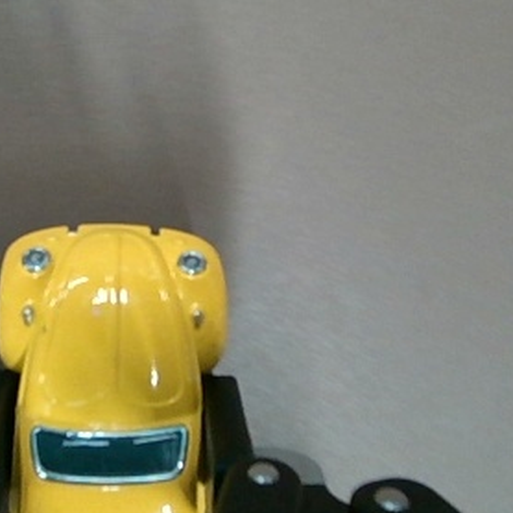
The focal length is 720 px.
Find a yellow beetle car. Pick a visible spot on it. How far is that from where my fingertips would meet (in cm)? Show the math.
Where the fingertips would meet: pixel (108, 440), depth ≈ 16.4 cm
Yellow beetle car: pixel (107, 309), depth ≈ 13.7 cm
Forward = object depth - fingertip depth = 13.7 - 16.4 = -2.7 cm
Right of the fingertips ≈ 0.2 cm
Down from the fingertips ≈ -3.6 cm
Total distance = √(forward² + right² + down²) = √((-2.7)² + 0.2² + (-3.6)²) = 4.5 cm
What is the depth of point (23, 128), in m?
0.16
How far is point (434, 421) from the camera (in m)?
0.18
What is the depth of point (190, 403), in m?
0.14
